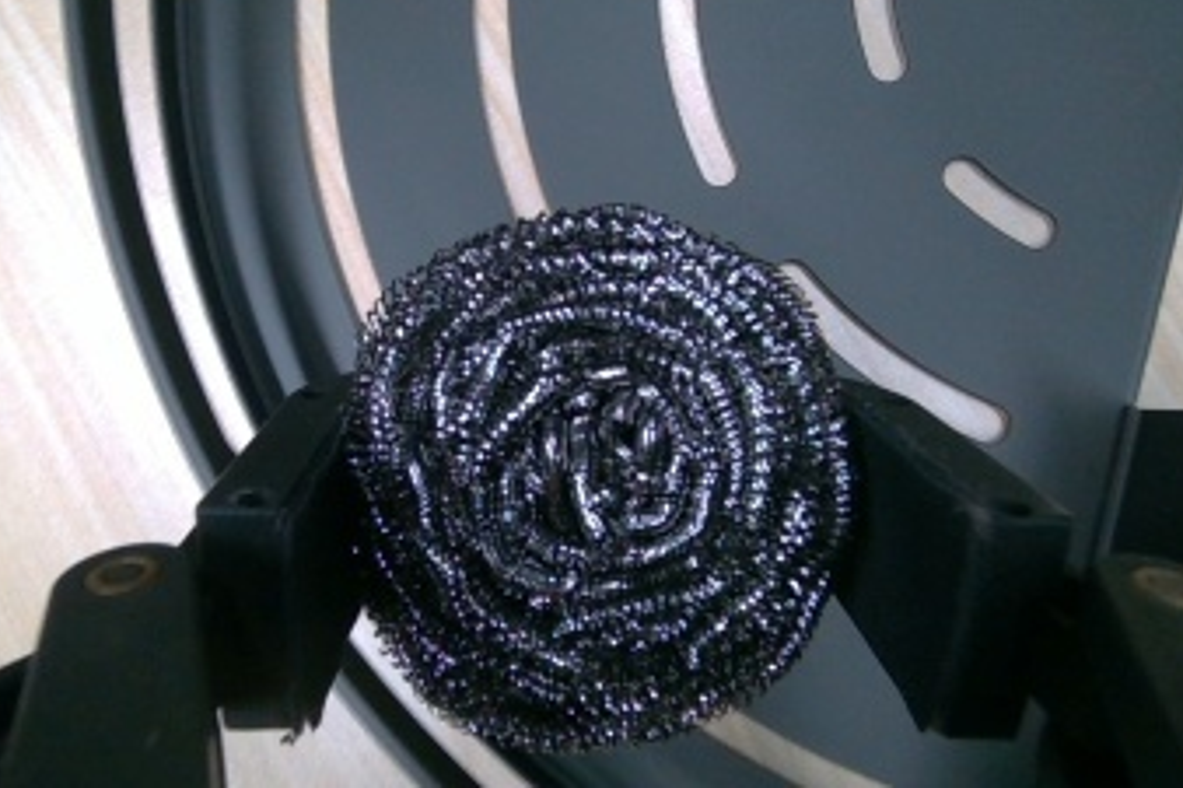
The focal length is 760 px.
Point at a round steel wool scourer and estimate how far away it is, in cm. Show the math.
Pixel: (596, 429)
Endpoints: (570, 214), (634, 739)
Size in the image = sqrt((634 - 570)^2 + (739 - 214)^2) = 529 px
Real size ≈ 5.7 cm
Distance = focal length * real size / size in the image = 760 * 5.7 / 529 = 8.2 cm
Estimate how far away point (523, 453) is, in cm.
8.0
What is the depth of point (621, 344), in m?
0.080
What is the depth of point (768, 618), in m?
0.082
